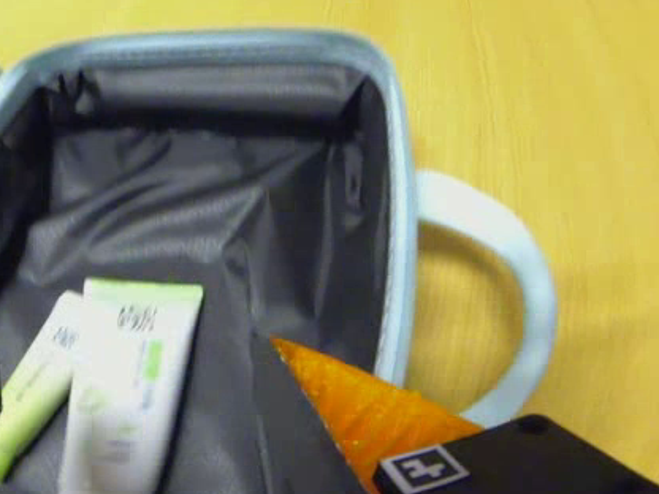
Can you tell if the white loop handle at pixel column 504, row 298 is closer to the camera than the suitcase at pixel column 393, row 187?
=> No
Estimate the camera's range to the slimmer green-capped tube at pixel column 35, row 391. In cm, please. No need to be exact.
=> Roughly 20 cm
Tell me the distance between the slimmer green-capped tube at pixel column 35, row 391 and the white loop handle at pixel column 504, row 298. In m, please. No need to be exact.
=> Roughly 0.25 m
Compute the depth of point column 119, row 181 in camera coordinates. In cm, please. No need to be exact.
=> Roughly 29 cm
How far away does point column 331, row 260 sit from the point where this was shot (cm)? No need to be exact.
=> Roughly 27 cm
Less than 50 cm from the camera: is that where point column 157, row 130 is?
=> Yes
